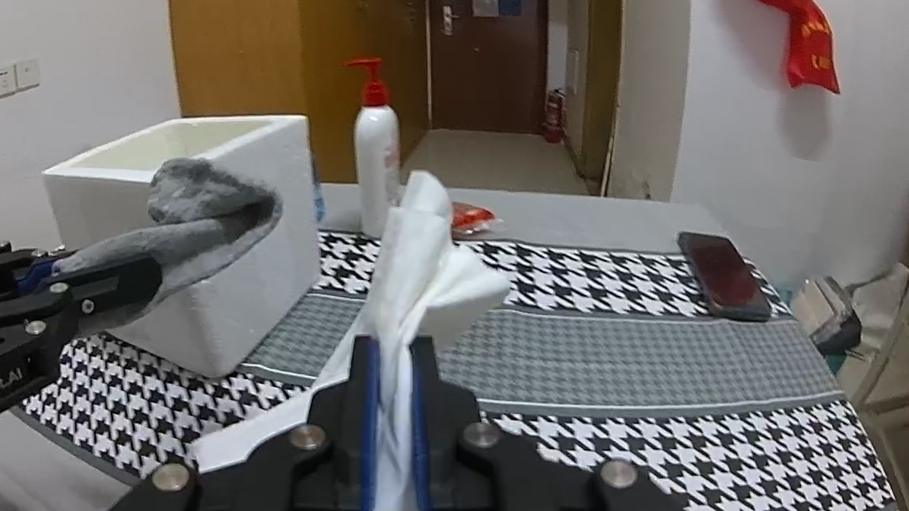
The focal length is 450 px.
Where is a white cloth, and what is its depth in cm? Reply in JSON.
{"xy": [421, 263], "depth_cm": 12.8}
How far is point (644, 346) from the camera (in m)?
0.317
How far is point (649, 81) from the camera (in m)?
1.425
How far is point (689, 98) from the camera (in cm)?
109.3
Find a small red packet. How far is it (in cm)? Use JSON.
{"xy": [472, 217], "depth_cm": 49.7}
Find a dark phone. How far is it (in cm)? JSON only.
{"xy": [724, 275], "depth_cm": 37.3}
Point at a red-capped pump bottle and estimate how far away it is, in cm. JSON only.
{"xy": [377, 161], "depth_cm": 47.2}
